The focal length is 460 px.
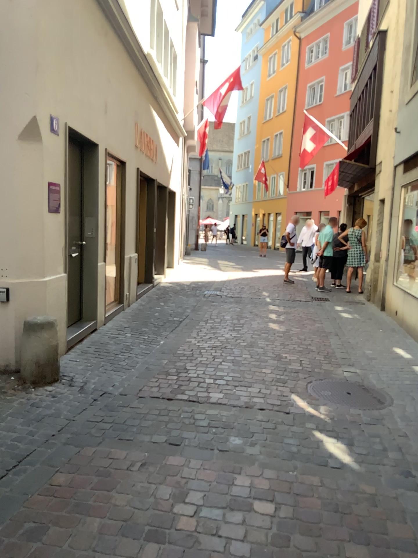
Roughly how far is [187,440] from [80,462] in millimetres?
690

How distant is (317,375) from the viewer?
15.1 feet

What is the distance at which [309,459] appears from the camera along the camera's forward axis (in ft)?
9.37

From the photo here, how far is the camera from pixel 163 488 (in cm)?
244

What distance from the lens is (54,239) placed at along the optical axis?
4391 mm

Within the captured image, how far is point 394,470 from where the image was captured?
9.20 ft

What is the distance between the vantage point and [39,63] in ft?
12.9

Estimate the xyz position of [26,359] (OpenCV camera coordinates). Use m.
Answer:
(-1.55, 0.69, 3.89)

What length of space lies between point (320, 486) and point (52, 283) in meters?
2.97

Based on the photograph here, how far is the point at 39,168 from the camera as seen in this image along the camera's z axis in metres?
4.11

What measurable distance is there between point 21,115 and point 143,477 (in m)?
3.12

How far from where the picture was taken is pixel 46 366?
3.94 meters

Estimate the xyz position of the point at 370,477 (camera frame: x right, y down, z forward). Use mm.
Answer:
(940, 1171, 2707)

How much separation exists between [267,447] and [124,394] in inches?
53.3

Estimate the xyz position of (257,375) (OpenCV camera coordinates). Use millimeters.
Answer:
(451, 936, 4434)

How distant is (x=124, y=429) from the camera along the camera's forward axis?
3.16 metres

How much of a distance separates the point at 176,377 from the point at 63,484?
72.9 inches
